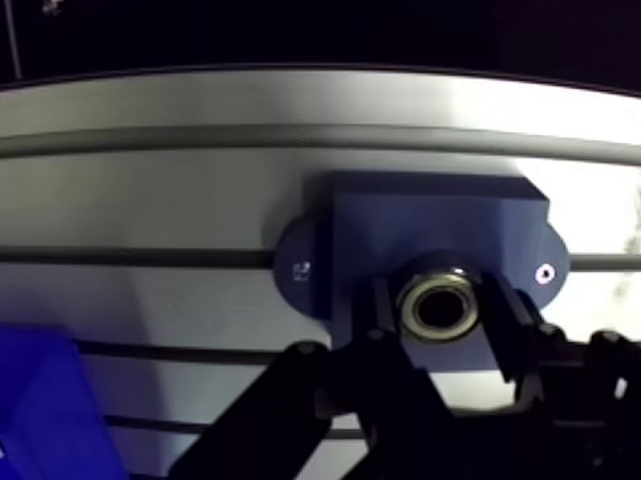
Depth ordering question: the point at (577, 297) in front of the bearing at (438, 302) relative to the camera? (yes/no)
No.
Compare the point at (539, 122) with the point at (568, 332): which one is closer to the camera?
The point at (539, 122).
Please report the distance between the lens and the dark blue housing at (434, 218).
~169 millimetres.
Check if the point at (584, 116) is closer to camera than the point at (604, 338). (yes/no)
No.
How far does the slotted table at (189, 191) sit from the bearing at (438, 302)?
~101 millimetres.
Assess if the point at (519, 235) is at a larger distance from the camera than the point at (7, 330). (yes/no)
No.
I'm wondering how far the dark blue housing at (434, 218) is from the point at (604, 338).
~70 millimetres.
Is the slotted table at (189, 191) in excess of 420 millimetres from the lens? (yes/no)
No.
